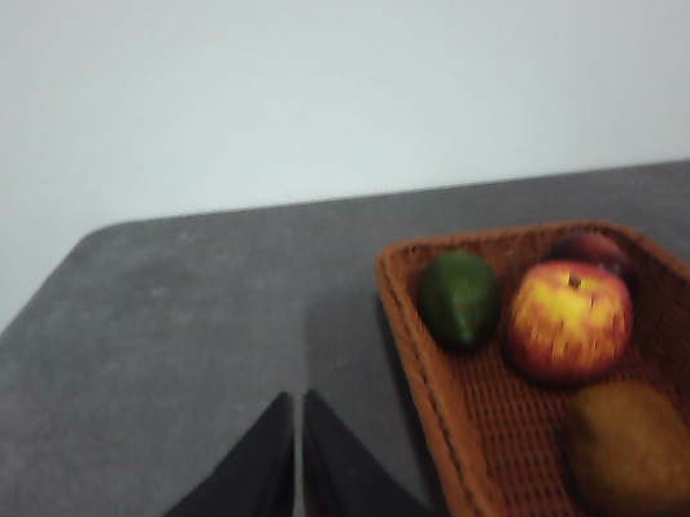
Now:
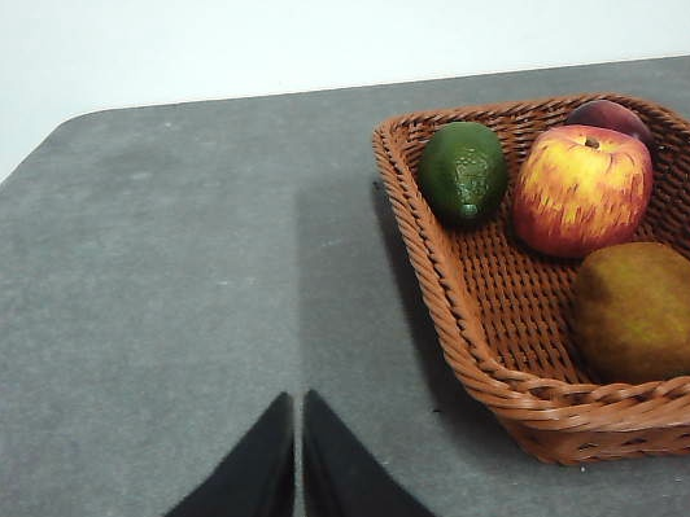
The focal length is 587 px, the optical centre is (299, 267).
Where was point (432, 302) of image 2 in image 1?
[433, 447]
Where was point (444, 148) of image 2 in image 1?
[440, 278]
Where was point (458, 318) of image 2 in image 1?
[457, 465]
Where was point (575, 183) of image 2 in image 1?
[561, 320]
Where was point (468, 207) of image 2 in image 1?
[466, 335]
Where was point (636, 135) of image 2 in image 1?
[616, 266]
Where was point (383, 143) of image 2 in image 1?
[384, 271]
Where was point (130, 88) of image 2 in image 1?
[148, 202]
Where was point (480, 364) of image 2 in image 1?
[479, 515]
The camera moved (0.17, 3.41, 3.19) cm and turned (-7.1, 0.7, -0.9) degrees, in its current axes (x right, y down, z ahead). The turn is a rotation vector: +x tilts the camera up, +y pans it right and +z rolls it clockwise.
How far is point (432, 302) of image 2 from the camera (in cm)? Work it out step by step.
In image 1: (433, 447)
Lens distortion: small
Corrected for the turn = (433, 447) rotated by (7.1, -0.7, 0.9) degrees = (419, 372)
Shift in y = 372 - 302 = 70 px
Pixels from centre = 372 - 267 = 105 px
Depth = (focal length × move down - pixels from centre × move ahead) / shift = (587 × 3.41 - 105 × 3.19) / 70 = (2001.67 - 334.95) / 70 = 1666.72 / 70 = 23.8 cm
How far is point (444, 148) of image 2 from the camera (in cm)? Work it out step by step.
In image 1: (440, 278)
Lens distortion: small
Corrected for the turn = (440, 278) rotated by (7.1, -0.7, 0.9) degrees = (434, 207)
Shift in y = 207 - 148 = 59 px
Pixels from centre = 207 - 267 = -60 px
Depth = (focal length × move down - pixels from centre × move ahead) / shift = (587 × 3.41 - (-60) × 3.19) / 59 = (2001.67 - (-191.4)) / 59 = 2193.07 / 59 = 37.2 cm
